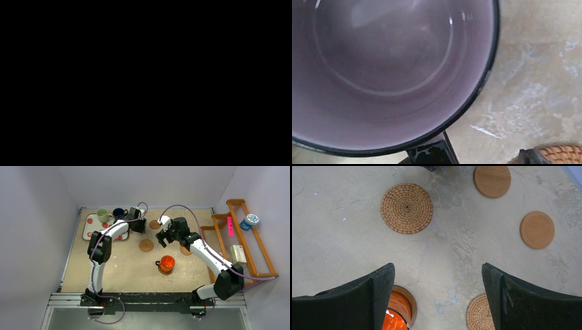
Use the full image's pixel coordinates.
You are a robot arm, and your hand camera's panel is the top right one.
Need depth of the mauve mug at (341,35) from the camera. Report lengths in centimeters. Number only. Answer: 18.1
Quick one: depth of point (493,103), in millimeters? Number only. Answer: 193
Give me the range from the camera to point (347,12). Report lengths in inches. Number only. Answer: 7.1
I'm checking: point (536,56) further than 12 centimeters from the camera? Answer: Yes.
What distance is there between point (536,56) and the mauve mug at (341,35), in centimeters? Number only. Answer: 11.4
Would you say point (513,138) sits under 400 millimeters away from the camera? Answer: Yes.
